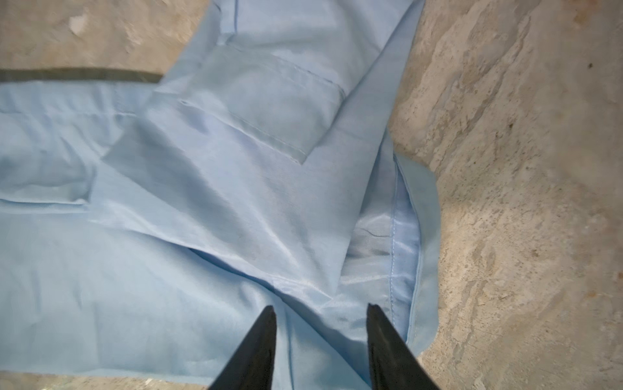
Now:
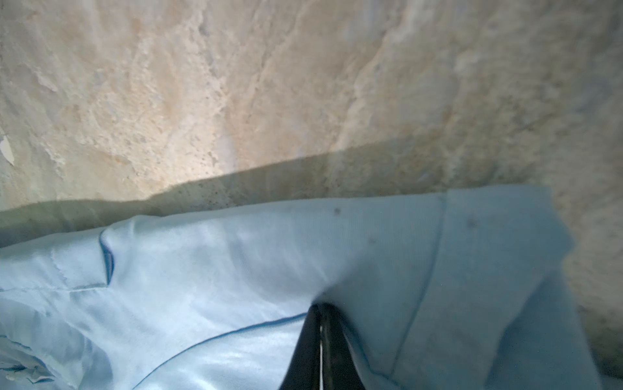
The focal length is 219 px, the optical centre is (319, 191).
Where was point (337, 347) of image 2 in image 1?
on the gripper
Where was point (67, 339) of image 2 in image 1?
[71, 164]
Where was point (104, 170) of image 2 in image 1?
[176, 54]
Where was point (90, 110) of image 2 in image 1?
[188, 20]
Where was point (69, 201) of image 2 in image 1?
[122, 70]
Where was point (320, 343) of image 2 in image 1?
on the gripper
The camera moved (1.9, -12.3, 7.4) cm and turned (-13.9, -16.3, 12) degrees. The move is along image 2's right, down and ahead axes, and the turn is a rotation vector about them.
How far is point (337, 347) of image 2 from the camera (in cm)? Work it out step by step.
Same point in image 1: it moves with the camera, so can't triangulate
Estimated depth ≈ 6.9 cm
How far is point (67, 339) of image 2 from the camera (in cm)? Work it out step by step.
Same point in image 1: (71, 164)
Lens distortion: small, but non-square pixels can throw off triangulation
Estimated depth ≈ 14.5 cm
